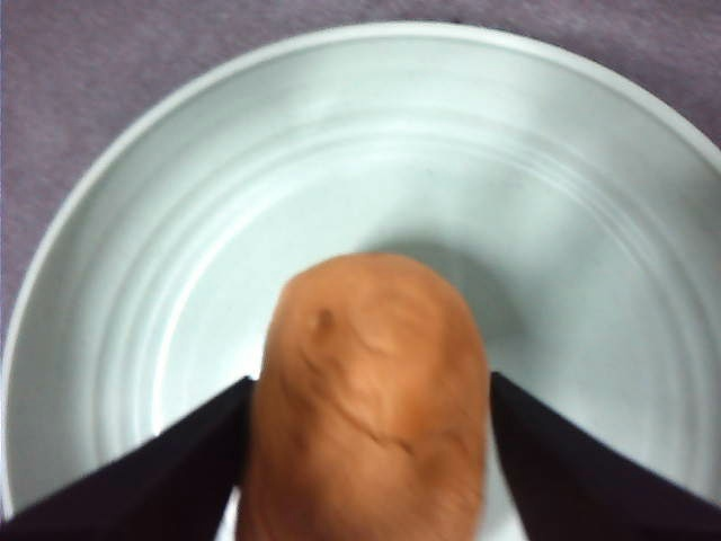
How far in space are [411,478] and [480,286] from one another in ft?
0.199

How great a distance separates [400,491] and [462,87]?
9.4 cm

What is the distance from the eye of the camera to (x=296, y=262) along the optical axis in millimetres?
143

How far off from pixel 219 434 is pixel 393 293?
0.136ft

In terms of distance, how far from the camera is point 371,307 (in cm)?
9.9

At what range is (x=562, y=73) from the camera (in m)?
0.117

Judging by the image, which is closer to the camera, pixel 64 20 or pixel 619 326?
pixel 619 326

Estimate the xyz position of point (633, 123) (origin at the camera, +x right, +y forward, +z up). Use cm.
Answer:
(6.0, 11.6, 3.3)

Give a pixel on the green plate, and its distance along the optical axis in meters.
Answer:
(136, 283), 0.144 meters

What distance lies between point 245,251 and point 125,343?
0.043 m

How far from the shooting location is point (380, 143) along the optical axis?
5.40 inches

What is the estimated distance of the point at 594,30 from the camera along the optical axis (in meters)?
0.142

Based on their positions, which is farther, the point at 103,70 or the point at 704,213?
the point at 103,70

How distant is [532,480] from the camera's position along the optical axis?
0.093m

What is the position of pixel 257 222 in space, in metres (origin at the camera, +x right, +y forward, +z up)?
(-0.032, 0.143, 0.013)

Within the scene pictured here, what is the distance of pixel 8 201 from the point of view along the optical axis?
0.539ft

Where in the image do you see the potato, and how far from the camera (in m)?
(366, 395), 0.092 m

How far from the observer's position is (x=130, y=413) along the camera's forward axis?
0.482 ft

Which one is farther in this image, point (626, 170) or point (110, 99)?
point (110, 99)
